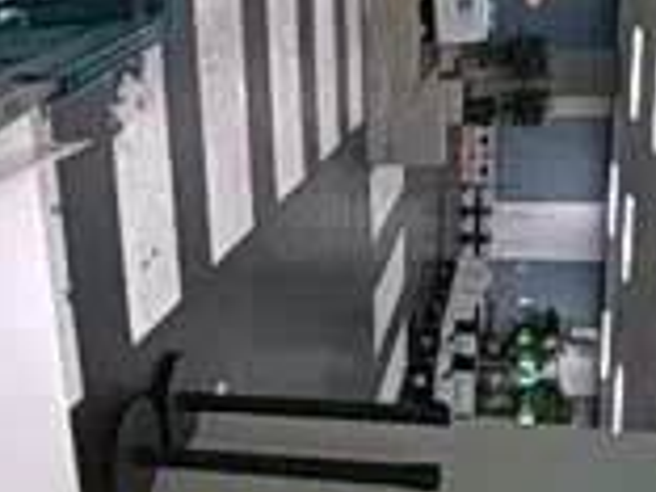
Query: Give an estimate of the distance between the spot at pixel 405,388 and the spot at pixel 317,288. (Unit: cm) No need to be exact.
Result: 447
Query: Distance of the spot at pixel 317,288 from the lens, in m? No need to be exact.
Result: 5.10
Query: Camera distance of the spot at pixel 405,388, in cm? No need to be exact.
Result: 932
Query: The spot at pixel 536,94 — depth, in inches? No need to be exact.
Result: 551
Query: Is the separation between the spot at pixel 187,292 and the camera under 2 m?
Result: No.
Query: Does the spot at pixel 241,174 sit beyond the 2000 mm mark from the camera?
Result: Yes.
